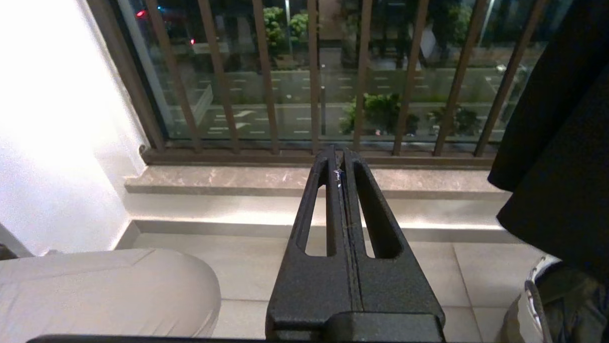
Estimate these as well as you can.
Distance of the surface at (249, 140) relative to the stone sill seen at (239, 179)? About 0.132 m
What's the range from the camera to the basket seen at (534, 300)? About 0.678 m
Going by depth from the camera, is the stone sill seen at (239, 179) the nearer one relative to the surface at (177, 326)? No
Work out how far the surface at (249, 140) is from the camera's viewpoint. About 1.068 m
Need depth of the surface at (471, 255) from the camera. About 1.105 m
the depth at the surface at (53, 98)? About 0.840 m
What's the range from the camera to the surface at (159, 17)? About 0.832 m
